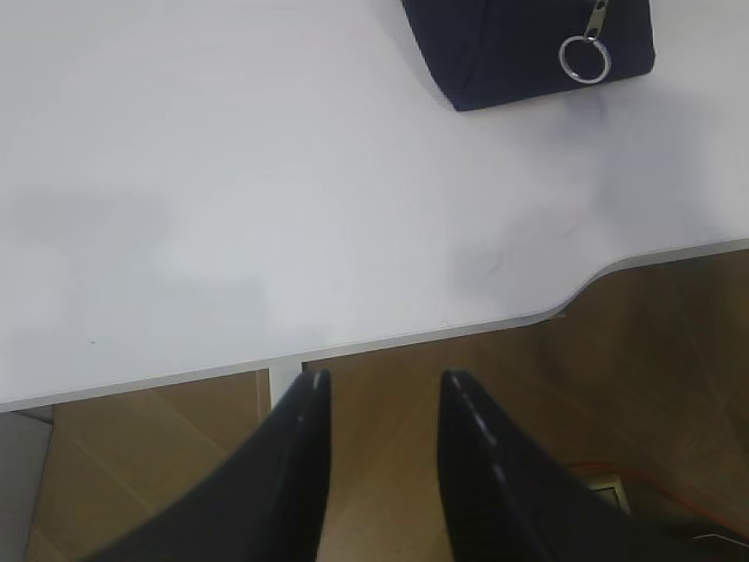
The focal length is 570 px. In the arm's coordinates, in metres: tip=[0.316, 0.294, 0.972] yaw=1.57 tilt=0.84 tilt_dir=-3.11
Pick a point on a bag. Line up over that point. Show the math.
Bag: pixel (493, 52)
Spot straight below the gripper: (398, 544)
Error right in the image ≈ 0.061 m
Error up in the image ≈ 0.248 m
Image right, in the arm's axes = (cos(yaw), sin(yaw)) = (cos(1.57), sin(1.57)) = (0.001, 1.000)
Image up, in the arm's axes = (-sin(yaw), cos(yaw)) = (-1.000, 0.001)
Move = error right × image right + error up × image up = 0.061 × (0.001, 1.000) + 0.248 × (-1.000, 0.001) = (-0.248, 0.061) m
Target = tip + move = (0.316, 0.294) + (-0.248, 0.061) = (0.068, 0.355) m
Length of the move = √((-0.248)² + 0.061²) = 0.255 m
Lined up already (within 0.02 m)? 0.255 ≥ 0.02, so no
